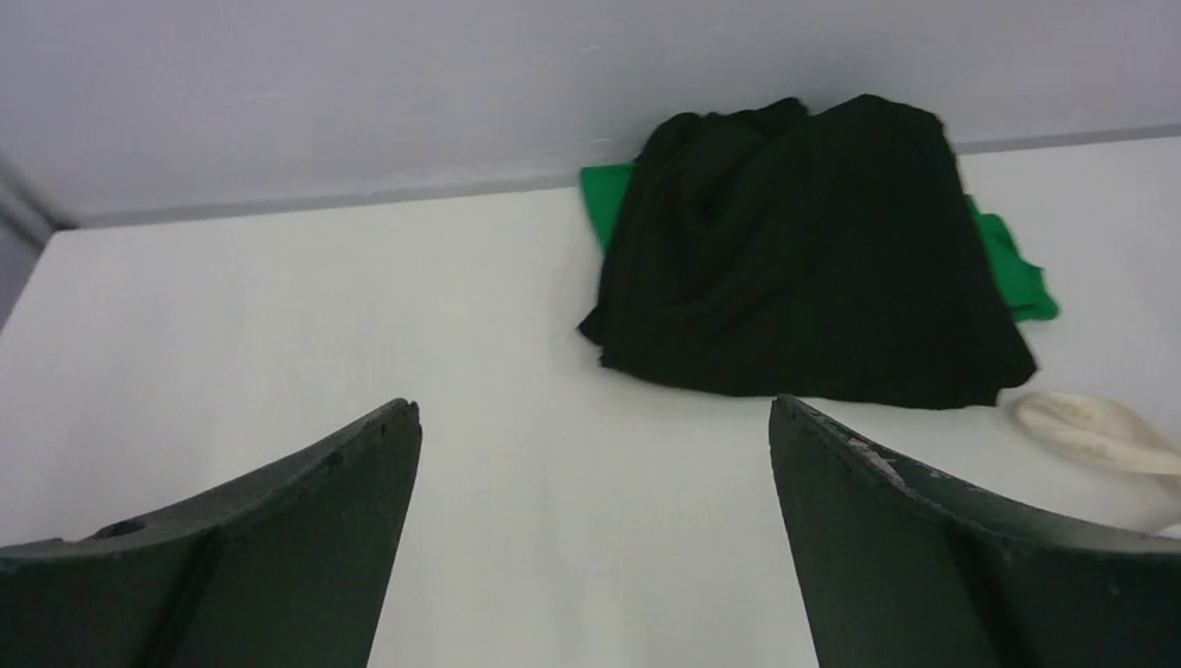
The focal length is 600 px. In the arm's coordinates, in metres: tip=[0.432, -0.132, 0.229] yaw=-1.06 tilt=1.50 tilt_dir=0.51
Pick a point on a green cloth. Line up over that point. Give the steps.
Green cloth: at (605, 180)
Where the gripper would land: (602, 600)
Error right in the picture ≈ 0.006 m
Error up in the picture ≈ 0.323 m
Picture right, in the arm's axes = (cos(yaw), sin(yaw)) = (cos(-1.06), sin(-1.06)) = (0.489, -0.872)
Picture up, in the arm's axes = (-sin(yaw), cos(yaw)) = (0.872, 0.489)
Move = error right · picture right + error up · picture up = 0.006 · (0.489, -0.872) + 0.323 · (0.872, 0.489) = (0.285, 0.153) m
New position = tip + move = (0.432, -0.132) + (0.285, 0.153) = (0.717, 0.021) m
Length of the move = √(0.285² + 0.153²) = 0.323 m
Lined up to begin with (within 0.02 m)? 0.323 ≥ 0.02, so no
